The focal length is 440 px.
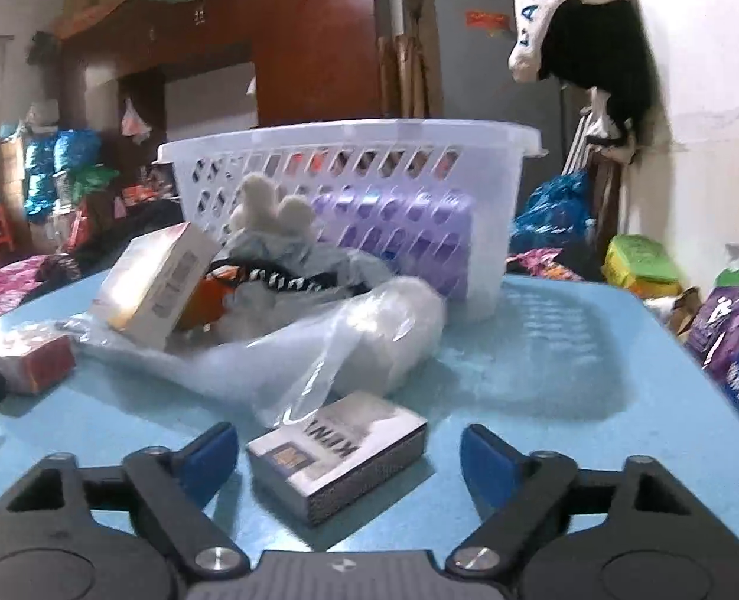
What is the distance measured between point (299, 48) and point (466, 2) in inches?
42.75

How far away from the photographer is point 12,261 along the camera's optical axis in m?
2.490

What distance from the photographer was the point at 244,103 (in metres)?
2.863

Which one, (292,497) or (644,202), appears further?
(644,202)

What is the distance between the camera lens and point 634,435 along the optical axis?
0.165 meters

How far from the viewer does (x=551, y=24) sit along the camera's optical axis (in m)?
1.022

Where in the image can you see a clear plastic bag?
[332, 337]

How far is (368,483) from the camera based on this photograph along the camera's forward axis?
0.132m

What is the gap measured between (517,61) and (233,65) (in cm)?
242.5

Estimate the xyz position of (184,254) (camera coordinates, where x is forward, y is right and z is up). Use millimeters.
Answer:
(214, -95, 24)

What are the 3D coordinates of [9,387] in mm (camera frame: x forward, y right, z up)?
(192, -212, -48)

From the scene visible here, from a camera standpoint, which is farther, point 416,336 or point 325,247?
point 325,247

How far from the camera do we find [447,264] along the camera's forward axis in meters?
0.268

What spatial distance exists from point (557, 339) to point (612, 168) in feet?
4.814

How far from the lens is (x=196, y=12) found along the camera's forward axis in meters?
2.320

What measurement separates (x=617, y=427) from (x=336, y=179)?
207 mm

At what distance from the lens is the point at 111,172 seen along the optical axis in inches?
106.39

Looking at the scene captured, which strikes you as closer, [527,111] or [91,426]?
[91,426]
